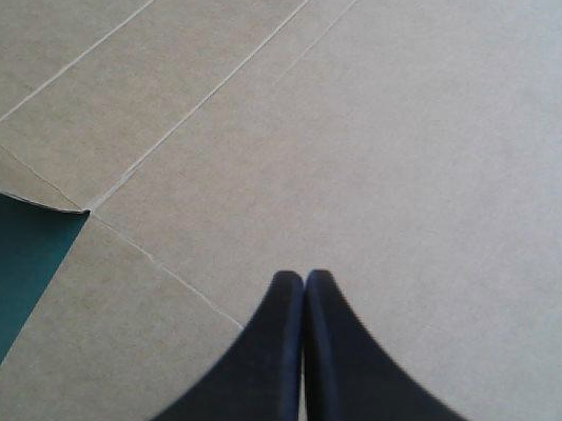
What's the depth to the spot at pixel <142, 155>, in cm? 30.3
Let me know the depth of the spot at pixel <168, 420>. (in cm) 6.7
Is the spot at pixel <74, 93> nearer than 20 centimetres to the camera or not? No
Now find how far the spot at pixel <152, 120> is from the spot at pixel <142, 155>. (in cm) 2.5
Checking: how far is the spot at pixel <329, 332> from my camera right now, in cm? 9.2
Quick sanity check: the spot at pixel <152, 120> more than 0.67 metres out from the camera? No
